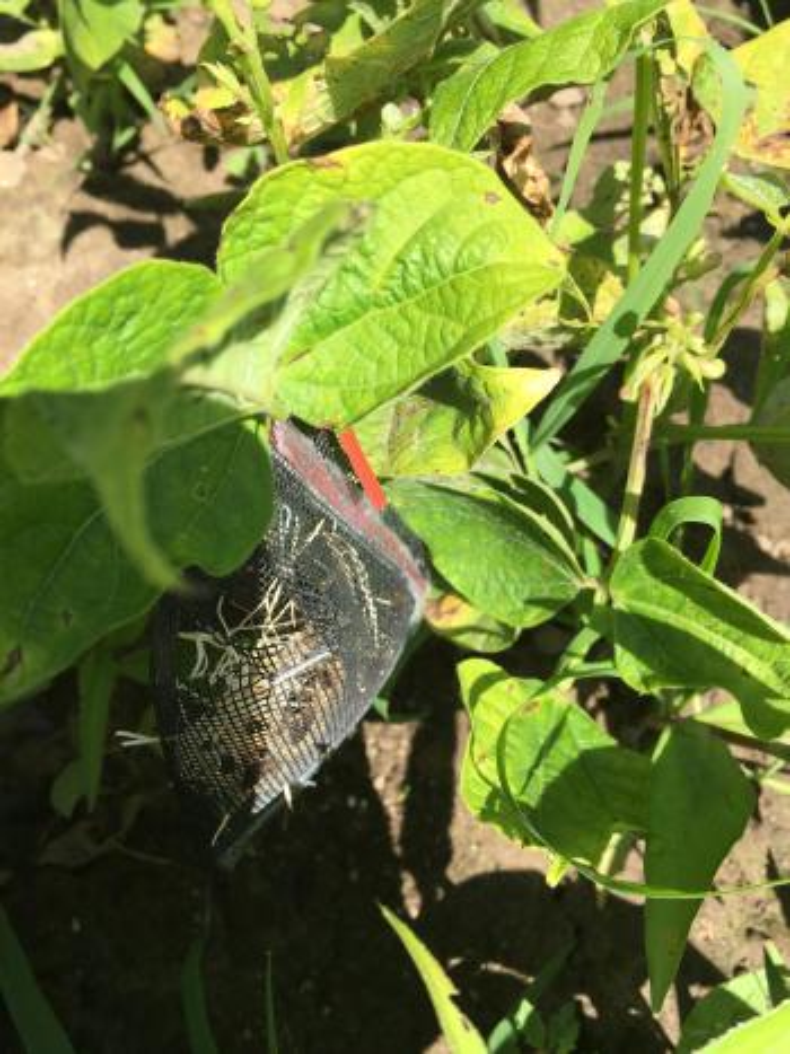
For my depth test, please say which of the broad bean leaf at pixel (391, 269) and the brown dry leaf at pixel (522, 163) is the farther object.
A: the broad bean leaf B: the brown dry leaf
B
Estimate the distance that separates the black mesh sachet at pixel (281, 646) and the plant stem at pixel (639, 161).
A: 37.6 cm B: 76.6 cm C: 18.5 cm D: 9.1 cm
C
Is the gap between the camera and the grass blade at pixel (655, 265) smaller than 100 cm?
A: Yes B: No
A
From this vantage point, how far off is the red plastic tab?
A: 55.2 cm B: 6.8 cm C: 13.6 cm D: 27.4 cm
A
